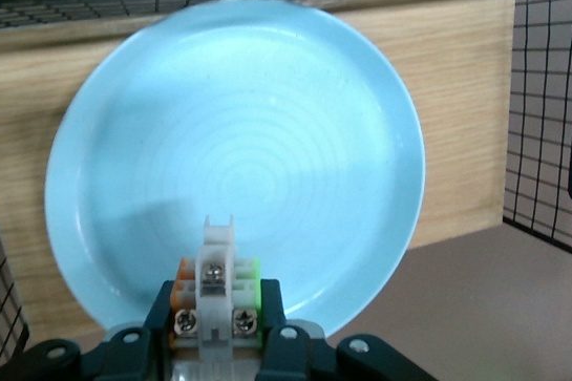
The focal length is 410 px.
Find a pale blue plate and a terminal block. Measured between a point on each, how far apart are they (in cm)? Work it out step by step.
Pale blue plate: at (244, 147), depth ≈ 20.7 cm
Terminal block: at (214, 266), depth ≈ 12.9 cm
Difference in the image plane ≈ 3.9 cm
Depth difference = 20.7 - 12.9 = 7.8 cm
Straight-line distance = √(difference in the image plane² + depth difference²) = √(3.9² + 7.8²) = 8.7 cm
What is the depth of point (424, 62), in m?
0.224
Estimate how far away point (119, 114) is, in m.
0.184
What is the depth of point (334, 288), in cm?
23.1
